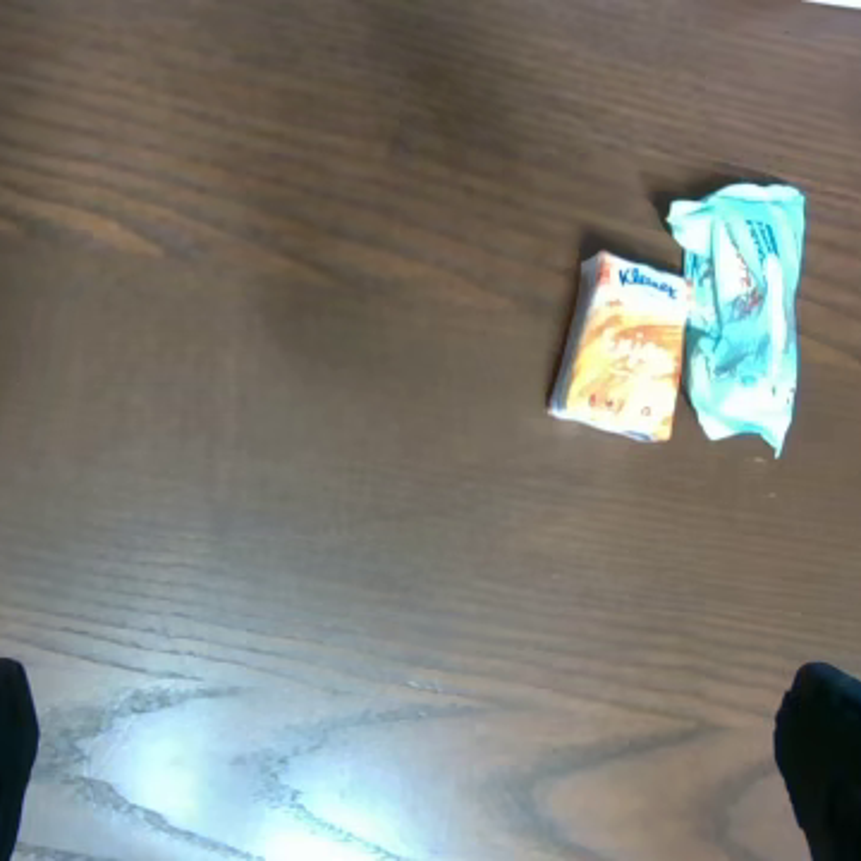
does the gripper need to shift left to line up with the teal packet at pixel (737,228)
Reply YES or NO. NO
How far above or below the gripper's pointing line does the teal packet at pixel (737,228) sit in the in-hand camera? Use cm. 0.3 cm up
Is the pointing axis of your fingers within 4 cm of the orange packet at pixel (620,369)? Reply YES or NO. NO
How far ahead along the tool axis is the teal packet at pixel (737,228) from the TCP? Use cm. 27.2 cm
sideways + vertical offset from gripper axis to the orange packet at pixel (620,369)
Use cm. 9.2 cm right, then 5.0 cm down
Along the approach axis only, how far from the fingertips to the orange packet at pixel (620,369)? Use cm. 24.0 cm
